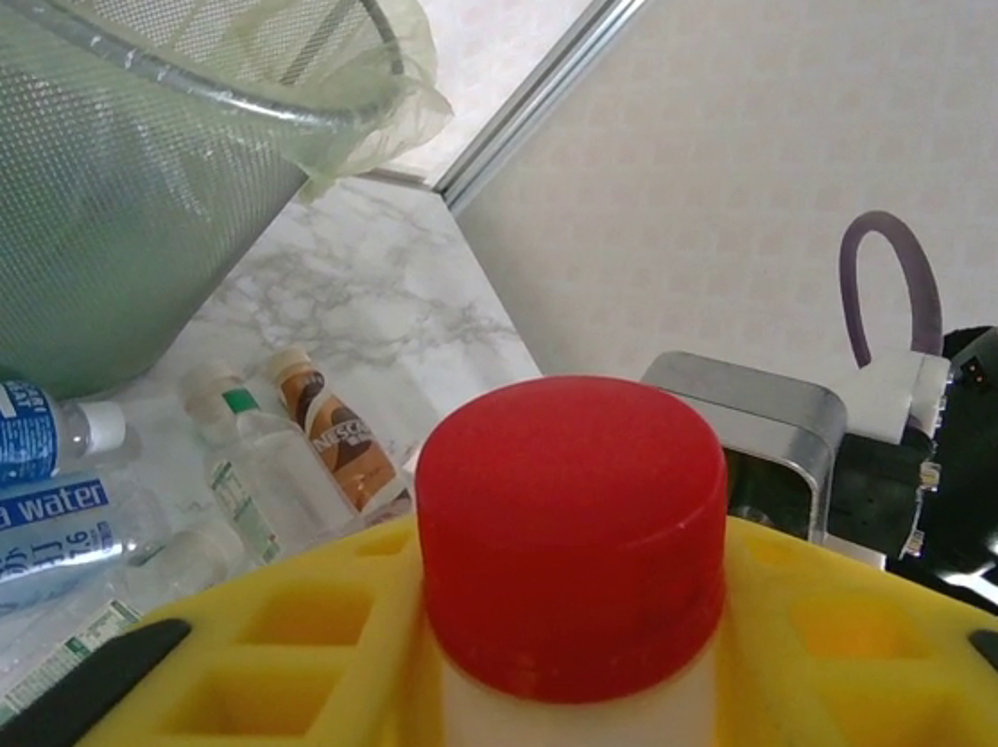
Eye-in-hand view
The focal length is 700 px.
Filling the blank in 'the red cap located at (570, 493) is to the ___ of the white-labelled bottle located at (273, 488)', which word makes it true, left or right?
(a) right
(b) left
a
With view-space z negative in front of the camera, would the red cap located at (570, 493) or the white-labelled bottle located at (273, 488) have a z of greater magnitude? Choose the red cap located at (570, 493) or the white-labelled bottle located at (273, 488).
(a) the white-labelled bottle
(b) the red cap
a
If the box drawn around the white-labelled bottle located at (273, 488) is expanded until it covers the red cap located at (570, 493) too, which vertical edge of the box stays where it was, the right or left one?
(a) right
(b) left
b
